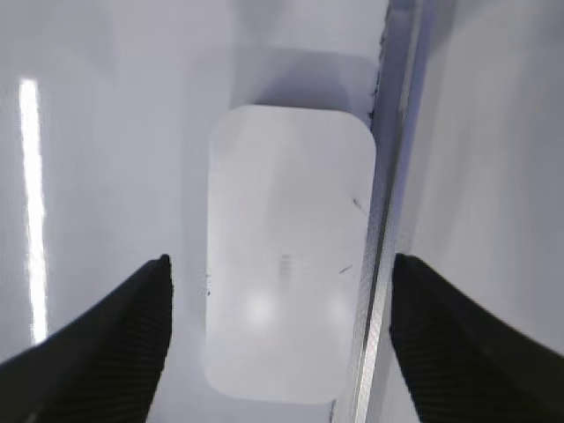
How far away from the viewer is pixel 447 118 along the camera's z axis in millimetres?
180

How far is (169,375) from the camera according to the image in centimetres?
22.5

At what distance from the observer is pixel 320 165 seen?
0.510 feet

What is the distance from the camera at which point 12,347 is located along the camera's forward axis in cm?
22.4

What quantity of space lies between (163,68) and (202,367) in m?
0.147

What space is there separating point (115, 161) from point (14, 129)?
0.144ft

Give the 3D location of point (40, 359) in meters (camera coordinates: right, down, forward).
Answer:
(-0.040, 0.027, 0.072)

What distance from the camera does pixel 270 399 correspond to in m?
0.195

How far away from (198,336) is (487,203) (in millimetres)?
150

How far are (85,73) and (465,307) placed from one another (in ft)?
0.536

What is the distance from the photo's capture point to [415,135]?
18.3 cm

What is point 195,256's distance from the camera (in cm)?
20.1

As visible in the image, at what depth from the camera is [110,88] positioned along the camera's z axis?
7.01 inches

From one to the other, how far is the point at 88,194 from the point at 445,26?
6.50 inches

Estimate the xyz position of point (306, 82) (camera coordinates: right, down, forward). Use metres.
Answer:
(0.009, -0.045, 0.173)

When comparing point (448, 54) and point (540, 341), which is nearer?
point (448, 54)

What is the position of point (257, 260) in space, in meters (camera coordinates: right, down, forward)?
(-0.010, 0.025, 0.167)

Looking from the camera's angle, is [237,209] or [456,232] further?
[456,232]

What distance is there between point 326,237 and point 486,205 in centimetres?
8.1

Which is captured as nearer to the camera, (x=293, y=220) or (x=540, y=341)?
(x=293, y=220)

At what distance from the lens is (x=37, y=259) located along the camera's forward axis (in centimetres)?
20.7
